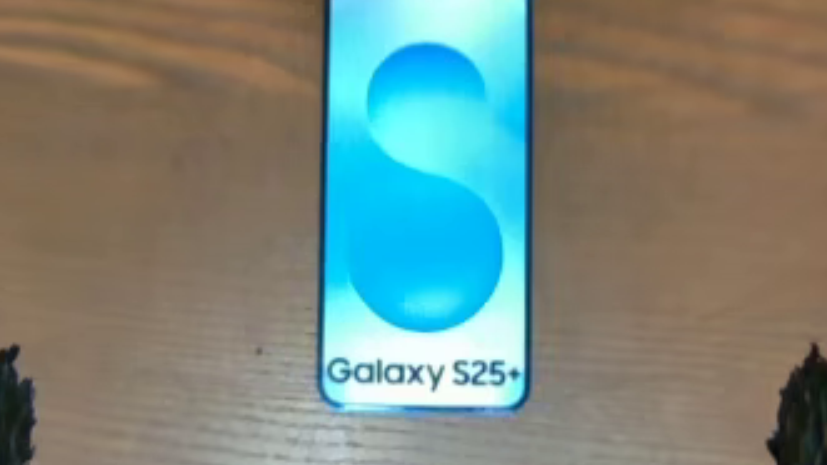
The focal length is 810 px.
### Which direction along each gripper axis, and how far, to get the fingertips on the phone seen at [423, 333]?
right: 0.2 inches, down: 4.8 inches and forward: 5.9 inches

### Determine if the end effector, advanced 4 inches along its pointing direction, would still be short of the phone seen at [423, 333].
yes

